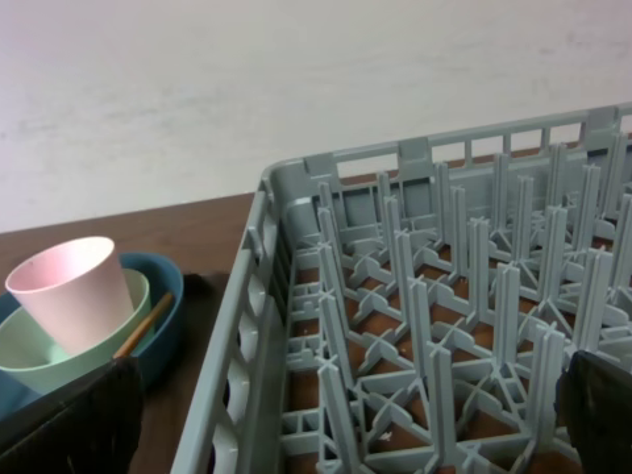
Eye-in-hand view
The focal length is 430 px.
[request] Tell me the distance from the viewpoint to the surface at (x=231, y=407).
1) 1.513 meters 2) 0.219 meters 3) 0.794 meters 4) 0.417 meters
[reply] 2
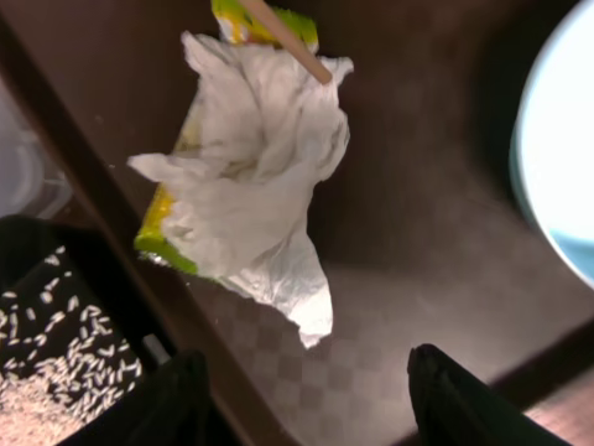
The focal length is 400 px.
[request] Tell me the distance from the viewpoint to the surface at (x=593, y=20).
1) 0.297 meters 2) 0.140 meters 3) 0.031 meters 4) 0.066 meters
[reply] 2
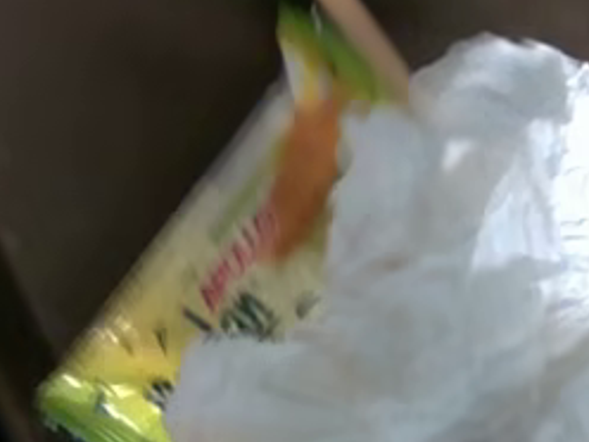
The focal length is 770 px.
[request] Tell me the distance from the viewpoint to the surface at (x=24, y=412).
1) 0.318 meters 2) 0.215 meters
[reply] 2
